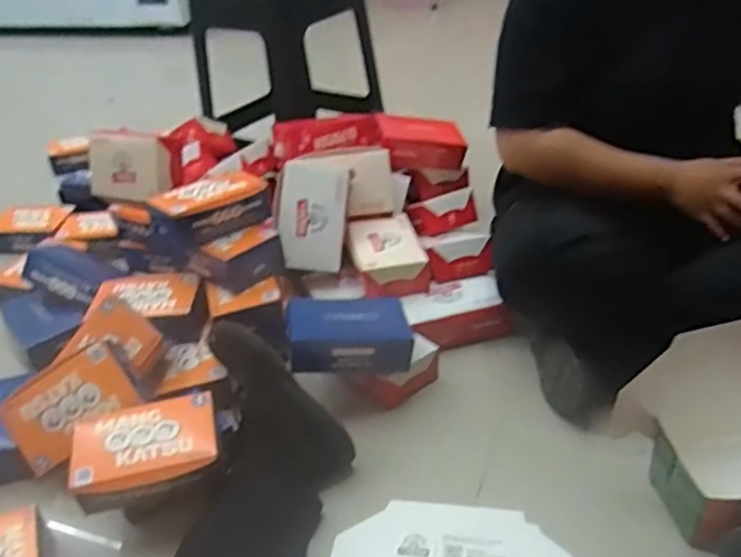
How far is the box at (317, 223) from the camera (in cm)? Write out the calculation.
Edges: (316, 160), (305, 272)
Physical size ≈ 19.3 cm
Size in the image = √((316 - 305)² + (272 - 160)²) = 113 px
Focal length ≈ 650 px
Distance = focal length × physical size / size in the image = 650 × 19.3 / 113 = 111.0 cm
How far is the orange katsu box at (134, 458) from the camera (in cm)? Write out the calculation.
Edges: (67, 475), (217, 435)
Physical size ≈ 19.9 cm
Size in the image = √((217 - 67)² + (475 - 435)²) = 155 px
Distance = focal length × physical size / size in the image = 650 × 19.9 / 155 = 83.5 cm
